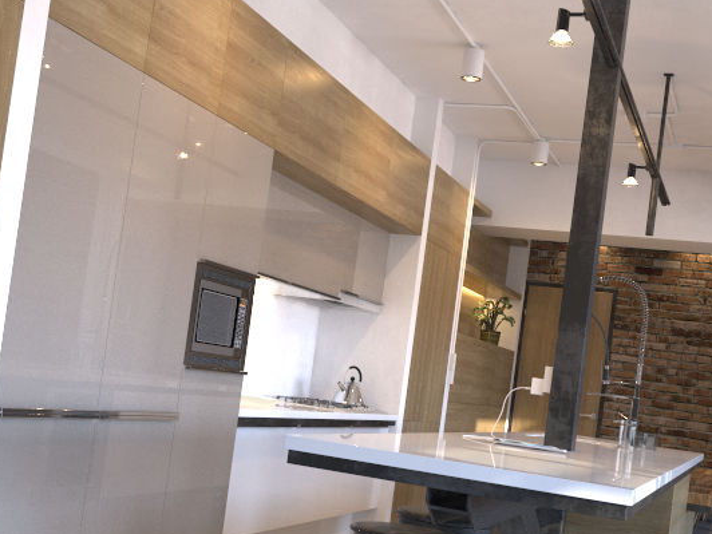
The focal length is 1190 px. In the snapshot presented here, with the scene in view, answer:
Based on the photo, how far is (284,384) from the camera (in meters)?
7.15

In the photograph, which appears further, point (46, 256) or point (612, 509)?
point (46, 256)

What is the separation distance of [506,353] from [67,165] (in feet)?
24.0

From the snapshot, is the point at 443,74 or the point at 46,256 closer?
the point at 46,256

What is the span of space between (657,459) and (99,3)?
2.75 meters

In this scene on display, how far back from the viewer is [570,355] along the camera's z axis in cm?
441

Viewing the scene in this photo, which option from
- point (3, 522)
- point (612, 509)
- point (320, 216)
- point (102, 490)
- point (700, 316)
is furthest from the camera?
point (700, 316)

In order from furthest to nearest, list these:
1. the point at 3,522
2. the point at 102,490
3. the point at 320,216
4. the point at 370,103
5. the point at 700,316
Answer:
the point at 700,316 → the point at 370,103 → the point at 320,216 → the point at 102,490 → the point at 3,522

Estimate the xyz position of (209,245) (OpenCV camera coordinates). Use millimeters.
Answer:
(-569, -84, 4585)

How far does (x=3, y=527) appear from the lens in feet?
11.2

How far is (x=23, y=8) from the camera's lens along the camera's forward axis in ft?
10.8

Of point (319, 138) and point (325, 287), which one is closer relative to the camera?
point (319, 138)

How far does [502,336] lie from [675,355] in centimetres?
146

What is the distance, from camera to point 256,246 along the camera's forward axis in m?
5.02

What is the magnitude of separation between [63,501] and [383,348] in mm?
3915

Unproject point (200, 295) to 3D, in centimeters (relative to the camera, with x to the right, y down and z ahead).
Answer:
(-60, 11, 455)

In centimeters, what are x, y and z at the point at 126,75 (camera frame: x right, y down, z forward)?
(-75, -63, 387)

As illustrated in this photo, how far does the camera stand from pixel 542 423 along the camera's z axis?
1075 cm

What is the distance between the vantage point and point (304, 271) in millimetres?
6162

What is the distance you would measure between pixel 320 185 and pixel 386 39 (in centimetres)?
99

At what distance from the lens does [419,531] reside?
3553 millimetres

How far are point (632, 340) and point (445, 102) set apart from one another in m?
3.86

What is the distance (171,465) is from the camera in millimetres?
4445
